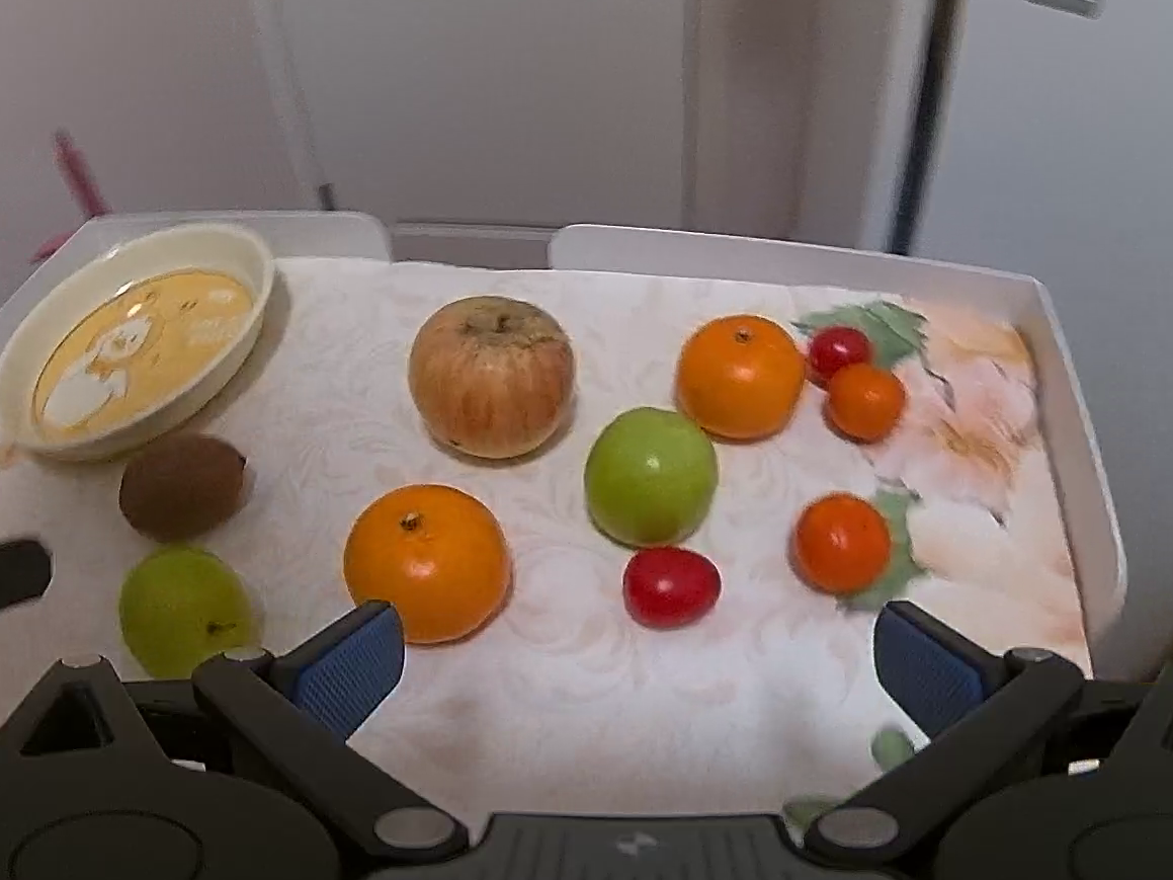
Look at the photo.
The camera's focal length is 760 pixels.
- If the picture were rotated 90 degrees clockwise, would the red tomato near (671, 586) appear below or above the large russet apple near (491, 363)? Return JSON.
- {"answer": "below"}
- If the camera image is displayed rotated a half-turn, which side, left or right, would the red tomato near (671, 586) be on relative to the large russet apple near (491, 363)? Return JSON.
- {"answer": "left"}
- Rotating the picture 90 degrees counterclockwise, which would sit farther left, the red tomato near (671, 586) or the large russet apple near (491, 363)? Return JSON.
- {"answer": "the large russet apple"}
